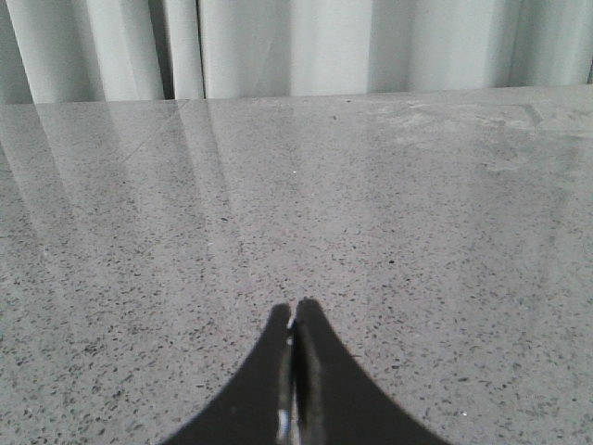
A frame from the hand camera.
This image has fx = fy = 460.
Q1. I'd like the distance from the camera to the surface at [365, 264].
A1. about 0.275 m

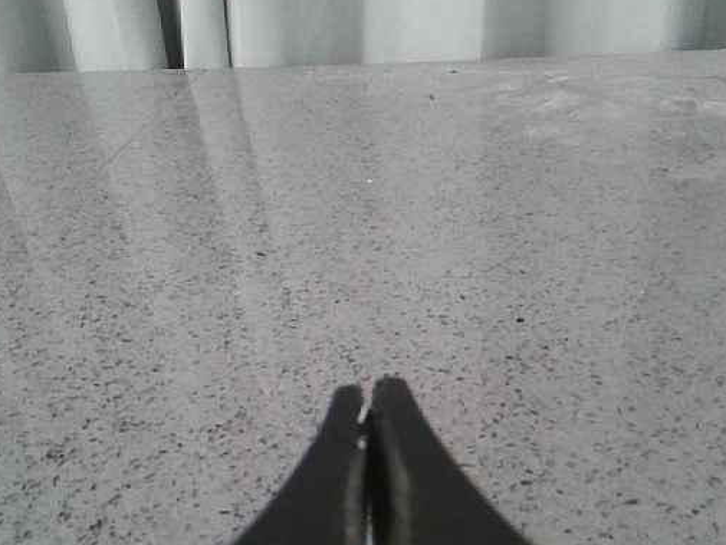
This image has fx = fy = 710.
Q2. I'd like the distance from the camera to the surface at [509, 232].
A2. about 0.342 m

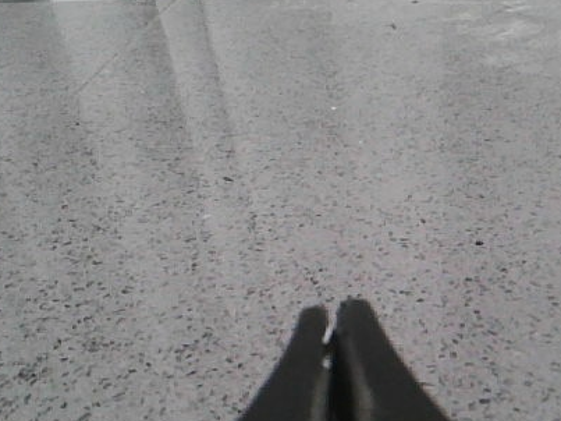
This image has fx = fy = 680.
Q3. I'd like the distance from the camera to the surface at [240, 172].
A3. about 0.343 m

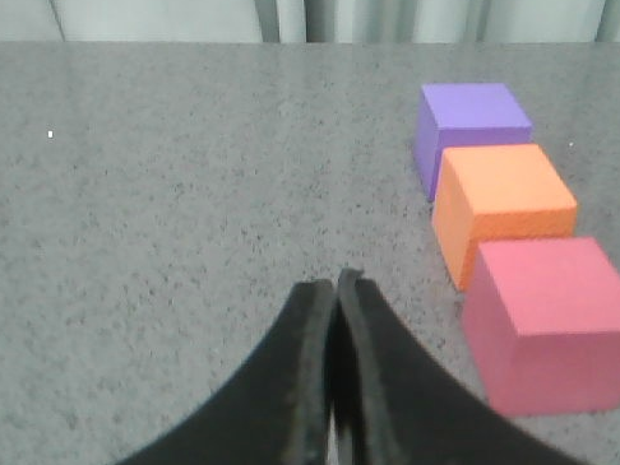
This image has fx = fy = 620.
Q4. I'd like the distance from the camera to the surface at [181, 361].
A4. about 0.325 m

